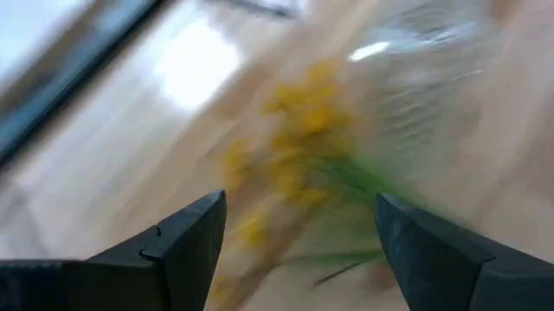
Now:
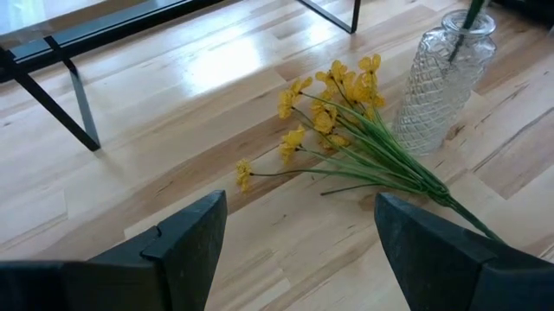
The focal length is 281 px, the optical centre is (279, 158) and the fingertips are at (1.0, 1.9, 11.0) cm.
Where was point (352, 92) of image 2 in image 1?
[311, 118]
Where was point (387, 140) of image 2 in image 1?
[371, 174]
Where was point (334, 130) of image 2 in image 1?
[304, 183]
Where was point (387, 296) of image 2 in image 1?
out of view
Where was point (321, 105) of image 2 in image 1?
[279, 157]
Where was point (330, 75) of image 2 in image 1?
[279, 103]
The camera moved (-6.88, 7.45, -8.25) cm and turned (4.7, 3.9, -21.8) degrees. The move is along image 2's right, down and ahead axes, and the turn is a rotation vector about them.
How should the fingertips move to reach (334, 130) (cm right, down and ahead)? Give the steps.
Same point in image 1: (304, 183)
Lens distortion: small
Without the rotation = (304, 183) rotated by (-4.7, -3.9, 21.8) degrees = (270, 210)
Parallax in y = 210 - 130 = 80 px
Pixels from centre = 210 - 158 = 52 px
Depth = (focal length × move down - pixels from centre × move ahead) / parallax = (281 × 7.45 - 52 × (-8.25)) / 80 = (2093.45 - (-429)) / 80 = 2522.45 / 80 = 31.5 cm
Right of the camera = (x - centre x) × depth / focal length = (334 - 279) × 31.5 / 281 = 6.2 cm
Down from the camera = (y - centre y) × depth / focal length = (130 - 158) × 31.5 / 281 = -3.1 cm
From the fingertips = (right, down, depth) - fingertips = (6.2, -3.1, 31.5) - (1.0, 1.9, 11.0) = (5.2, -5.0, 20.5) cm
Between the fingers? no
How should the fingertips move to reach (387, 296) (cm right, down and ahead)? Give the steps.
Same point in image 1: out of view, so can't triangulate
Depth by eye ≈ 22.4 cm
Right of the camera ≈ 8.7 cm
Down from the camera ≈ 11.2 cm
From the fingertips = (right, down, depth) - fingertips = (8.7, 11.2, 22.4) - (1.0, 1.9, 11.0) = (7.7, 9.3, 11.4) cm
Between the fingers? no
